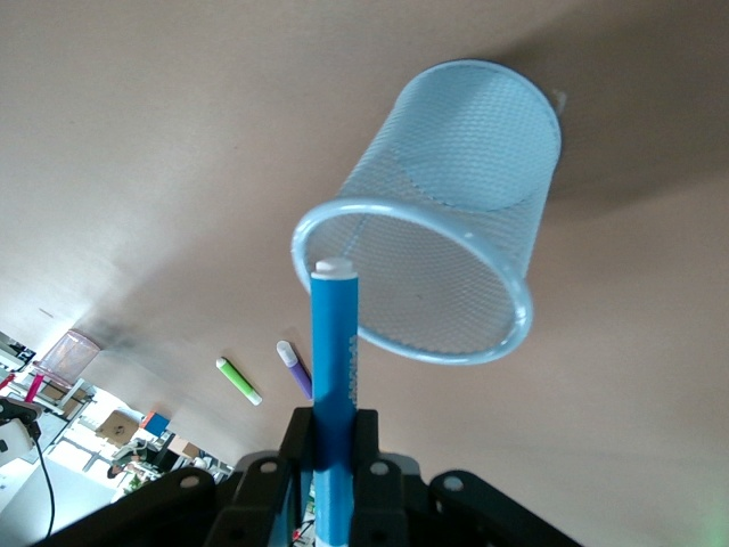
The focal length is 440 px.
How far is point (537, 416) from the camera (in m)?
0.396
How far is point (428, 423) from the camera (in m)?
0.517
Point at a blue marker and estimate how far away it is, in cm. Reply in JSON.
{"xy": [335, 284], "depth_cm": 13.2}
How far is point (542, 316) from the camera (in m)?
0.288
